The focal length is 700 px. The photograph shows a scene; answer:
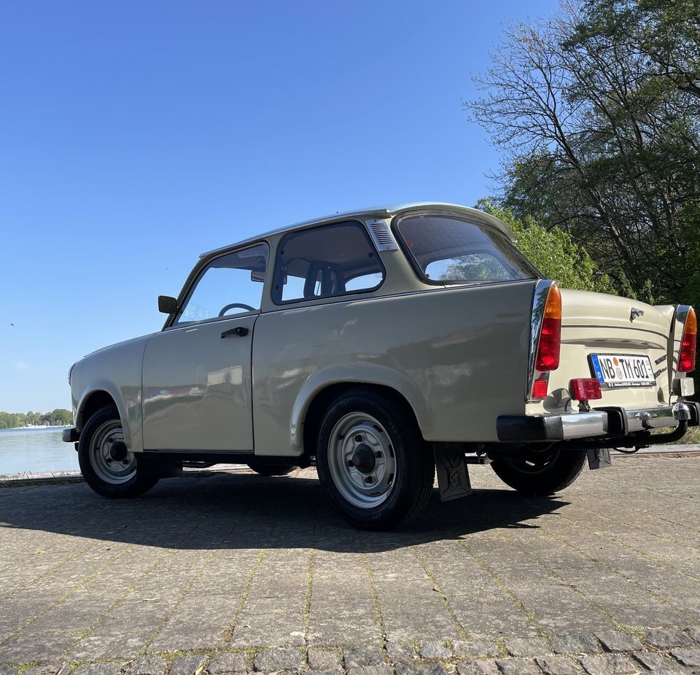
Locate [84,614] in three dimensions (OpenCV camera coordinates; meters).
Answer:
(-1.08, 1.14, 2.85)

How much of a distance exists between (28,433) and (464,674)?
20149 mm

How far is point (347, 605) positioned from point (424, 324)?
1656 mm

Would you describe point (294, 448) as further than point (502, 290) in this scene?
Yes

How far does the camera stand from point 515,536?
4137mm

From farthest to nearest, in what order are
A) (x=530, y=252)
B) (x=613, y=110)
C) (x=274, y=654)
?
(x=613, y=110), (x=530, y=252), (x=274, y=654)

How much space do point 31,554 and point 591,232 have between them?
27.5m

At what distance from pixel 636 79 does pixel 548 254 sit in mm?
9762

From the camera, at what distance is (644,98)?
83.3 ft

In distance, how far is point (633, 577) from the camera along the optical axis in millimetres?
3174

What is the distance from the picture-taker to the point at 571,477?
17.8 ft

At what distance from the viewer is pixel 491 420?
144 inches

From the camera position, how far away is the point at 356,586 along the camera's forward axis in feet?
10.2

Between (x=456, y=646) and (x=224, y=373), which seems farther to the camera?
(x=224, y=373)

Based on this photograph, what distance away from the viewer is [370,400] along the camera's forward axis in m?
4.14

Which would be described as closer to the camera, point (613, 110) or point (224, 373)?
point (224, 373)

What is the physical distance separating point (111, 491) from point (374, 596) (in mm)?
3985

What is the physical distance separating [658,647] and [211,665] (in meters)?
1.47

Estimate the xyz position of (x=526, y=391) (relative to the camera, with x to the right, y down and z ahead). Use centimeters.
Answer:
(90, 28, 356)

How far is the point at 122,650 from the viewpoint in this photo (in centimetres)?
241

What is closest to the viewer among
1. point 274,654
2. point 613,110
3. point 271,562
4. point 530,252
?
point 274,654

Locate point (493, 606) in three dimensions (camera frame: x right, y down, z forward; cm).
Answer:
(57, 107, 277)

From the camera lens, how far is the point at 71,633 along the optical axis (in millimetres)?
2611
